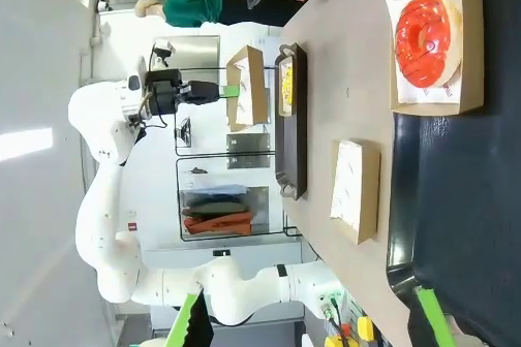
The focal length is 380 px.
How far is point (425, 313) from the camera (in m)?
0.11
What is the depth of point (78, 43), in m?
3.19
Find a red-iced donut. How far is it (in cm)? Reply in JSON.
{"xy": [427, 41], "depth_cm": 30.4}
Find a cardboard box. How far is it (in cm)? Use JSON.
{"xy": [360, 179], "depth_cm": 53.4}
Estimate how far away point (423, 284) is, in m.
0.41
